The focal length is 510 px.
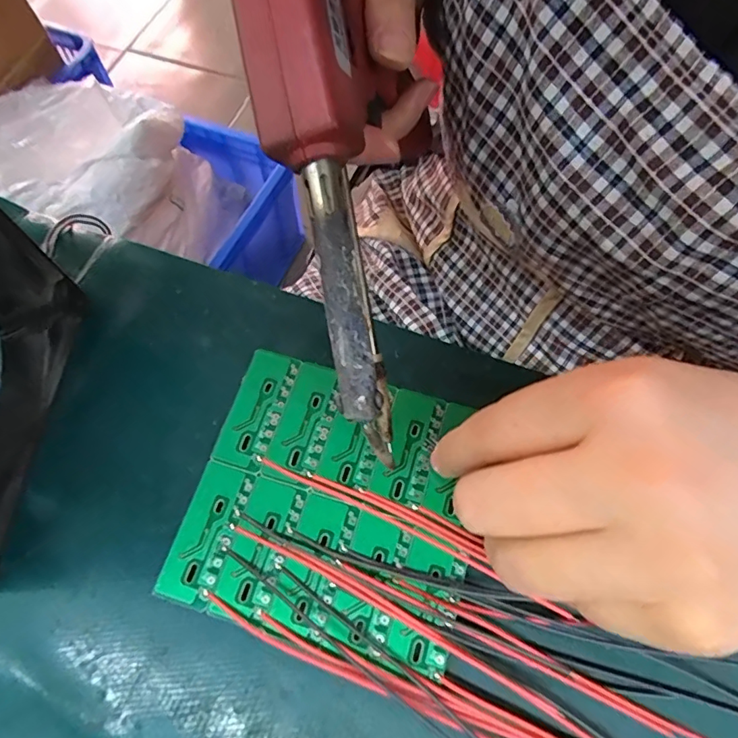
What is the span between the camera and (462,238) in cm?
32.8

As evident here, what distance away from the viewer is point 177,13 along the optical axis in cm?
155.1

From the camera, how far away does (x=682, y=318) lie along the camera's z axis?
208 mm

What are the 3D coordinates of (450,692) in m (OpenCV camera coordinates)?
(0.026, 0.101, 0.159)

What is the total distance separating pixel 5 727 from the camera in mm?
162

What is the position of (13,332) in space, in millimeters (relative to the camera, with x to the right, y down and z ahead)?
(-127, -13, 181)

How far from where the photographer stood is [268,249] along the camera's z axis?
98.4 cm

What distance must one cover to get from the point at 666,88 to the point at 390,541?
0.582 ft

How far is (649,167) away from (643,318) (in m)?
0.079

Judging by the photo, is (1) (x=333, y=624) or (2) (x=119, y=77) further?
(2) (x=119, y=77)

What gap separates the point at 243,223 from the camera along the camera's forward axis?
0.867 m

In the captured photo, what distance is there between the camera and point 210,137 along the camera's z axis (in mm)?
985

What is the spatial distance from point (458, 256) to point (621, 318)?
0.395 ft

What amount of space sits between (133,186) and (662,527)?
2.354ft

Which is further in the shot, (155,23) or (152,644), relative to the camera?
(155,23)

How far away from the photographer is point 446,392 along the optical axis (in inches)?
7.97

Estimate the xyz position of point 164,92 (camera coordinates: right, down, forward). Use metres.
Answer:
(-0.545, -0.738, 1.356)

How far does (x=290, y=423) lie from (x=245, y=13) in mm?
134

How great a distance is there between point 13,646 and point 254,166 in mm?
980

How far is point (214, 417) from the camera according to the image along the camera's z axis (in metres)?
0.204

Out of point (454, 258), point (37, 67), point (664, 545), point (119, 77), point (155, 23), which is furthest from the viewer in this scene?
point (155, 23)

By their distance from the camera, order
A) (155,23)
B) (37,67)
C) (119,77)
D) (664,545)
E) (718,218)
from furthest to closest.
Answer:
(155,23) > (119,77) > (37,67) > (718,218) > (664,545)

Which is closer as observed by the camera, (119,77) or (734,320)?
(734,320)
